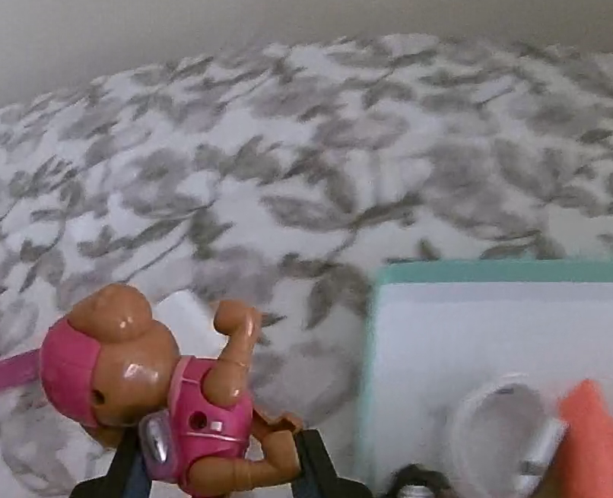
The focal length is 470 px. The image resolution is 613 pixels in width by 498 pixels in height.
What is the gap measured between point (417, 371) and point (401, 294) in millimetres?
39

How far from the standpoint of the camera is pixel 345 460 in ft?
0.637

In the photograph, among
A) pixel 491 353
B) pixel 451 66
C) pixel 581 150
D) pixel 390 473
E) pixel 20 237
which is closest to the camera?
pixel 390 473

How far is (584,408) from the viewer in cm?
16.4

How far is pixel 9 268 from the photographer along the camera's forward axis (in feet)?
1.023

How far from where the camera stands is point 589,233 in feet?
0.821

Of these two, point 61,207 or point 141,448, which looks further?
point 61,207

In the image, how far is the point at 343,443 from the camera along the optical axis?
19.9 cm

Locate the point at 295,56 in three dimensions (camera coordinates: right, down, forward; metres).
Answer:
(-0.004, -0.182, 0.419)

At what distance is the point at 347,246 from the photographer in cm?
26.8

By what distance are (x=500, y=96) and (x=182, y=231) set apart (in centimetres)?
26.4

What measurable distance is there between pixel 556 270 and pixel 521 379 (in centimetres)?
6.1

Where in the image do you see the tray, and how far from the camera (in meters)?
(573, 274), 0.209 meters

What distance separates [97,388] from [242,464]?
38mm

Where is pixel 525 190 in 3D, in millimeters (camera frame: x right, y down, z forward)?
(140, -41, 275)

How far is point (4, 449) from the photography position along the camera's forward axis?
0.708ft

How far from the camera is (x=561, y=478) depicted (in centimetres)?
15.1

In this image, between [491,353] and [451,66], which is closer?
[491,353]
